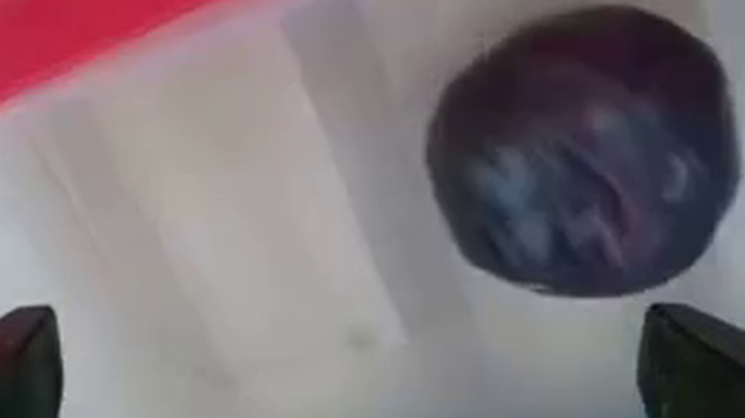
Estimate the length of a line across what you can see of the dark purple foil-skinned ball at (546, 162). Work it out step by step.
Actual size ≈ 6.3 cm
Edge pixels: (433, 182), (735, 129)
Apparent size = √((735 - 433)² + (182 - 129)²) = 307 px
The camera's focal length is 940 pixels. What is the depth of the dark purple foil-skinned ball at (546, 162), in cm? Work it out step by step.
Depth = focal length · actual size / apparent size = 940 · 6.3 / 307 = 19.3 cm
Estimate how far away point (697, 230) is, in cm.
19.7
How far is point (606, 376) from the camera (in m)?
0.262
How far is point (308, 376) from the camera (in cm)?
27.2
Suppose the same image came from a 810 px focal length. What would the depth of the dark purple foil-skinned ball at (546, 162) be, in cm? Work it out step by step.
Depth = focal length · actual size / apparent size = 810 · 6.3 / 307 = 16.6 cm
